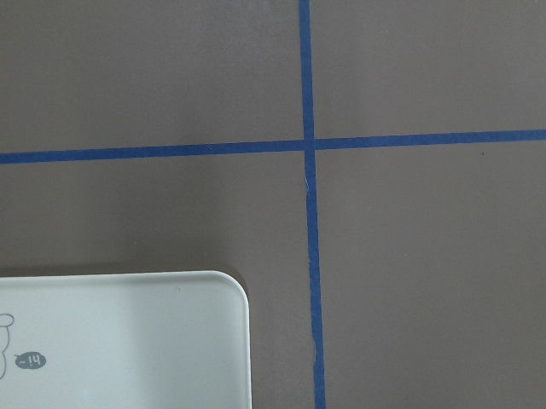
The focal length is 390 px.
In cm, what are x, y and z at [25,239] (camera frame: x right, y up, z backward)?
(-23.3, -3.4, -36.8)

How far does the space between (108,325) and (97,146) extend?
0.550 ft

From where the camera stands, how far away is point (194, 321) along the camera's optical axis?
1.201ft

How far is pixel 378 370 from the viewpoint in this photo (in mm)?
370

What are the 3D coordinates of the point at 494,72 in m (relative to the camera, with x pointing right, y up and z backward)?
(0.209, 0.124, -0.372)

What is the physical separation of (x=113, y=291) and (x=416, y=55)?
36.0cm

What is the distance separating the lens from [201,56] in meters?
0.370

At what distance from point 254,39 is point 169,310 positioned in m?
0.266

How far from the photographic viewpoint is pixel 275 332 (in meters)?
0.369

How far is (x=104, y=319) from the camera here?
36.6cm

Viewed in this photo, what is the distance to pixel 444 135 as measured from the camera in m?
0.371

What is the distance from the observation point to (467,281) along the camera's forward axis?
0.371m

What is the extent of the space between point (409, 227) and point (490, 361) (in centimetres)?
14.9

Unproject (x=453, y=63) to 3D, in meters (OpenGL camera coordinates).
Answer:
(0.170, 0.132, -0.371)

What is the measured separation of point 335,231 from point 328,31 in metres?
0.188

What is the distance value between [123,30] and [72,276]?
235 mm

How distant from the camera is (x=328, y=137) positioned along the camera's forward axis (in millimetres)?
370

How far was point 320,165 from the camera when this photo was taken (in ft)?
1.215
